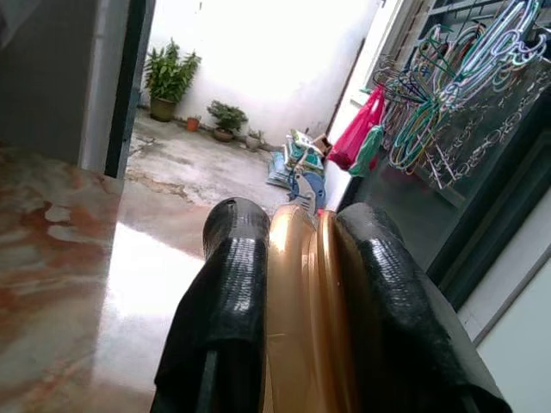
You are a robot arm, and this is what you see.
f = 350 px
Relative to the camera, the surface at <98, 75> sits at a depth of 57.4 cm.
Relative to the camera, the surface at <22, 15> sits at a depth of 49.5 cm.
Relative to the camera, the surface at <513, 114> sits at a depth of 70.7 cm.
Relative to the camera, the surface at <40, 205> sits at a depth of 38.7 cm.
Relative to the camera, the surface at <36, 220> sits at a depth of 36.2 cm.
